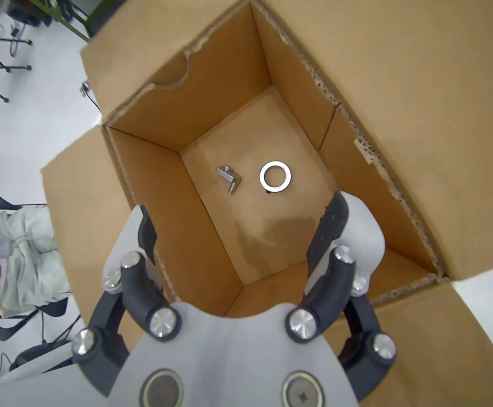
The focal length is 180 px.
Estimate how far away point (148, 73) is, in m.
0.208
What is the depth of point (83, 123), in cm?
135.0
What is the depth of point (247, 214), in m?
0.325
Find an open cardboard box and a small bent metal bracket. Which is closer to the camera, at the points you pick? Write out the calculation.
Open cardboard box: pixel (386, 76), depth ~ 12.0 cm
Small bent metal bracket: pixel (231, 178), depth ~ 31.1 cm
Depths: 12.0 < 31.1
Closer: open cardboard box
